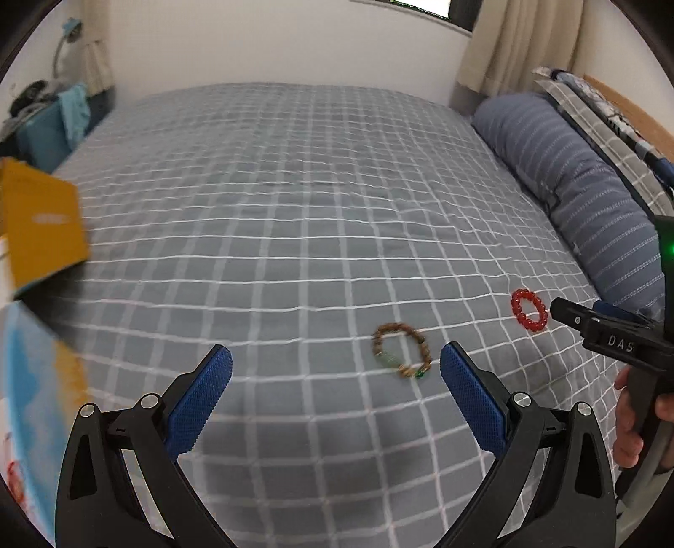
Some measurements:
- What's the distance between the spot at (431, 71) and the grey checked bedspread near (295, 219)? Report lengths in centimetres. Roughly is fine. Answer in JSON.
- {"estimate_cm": 94}
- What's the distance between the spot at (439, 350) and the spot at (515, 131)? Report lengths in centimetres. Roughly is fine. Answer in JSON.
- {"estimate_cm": 75}
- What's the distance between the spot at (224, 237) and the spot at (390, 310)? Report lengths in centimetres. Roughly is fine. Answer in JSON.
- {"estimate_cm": 23}
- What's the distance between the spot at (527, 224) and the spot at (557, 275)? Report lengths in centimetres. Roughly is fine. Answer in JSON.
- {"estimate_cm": 16}
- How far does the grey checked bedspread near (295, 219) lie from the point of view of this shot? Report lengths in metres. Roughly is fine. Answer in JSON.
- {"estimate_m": 0.36}
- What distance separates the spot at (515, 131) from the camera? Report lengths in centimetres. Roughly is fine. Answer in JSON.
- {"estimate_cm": 56}
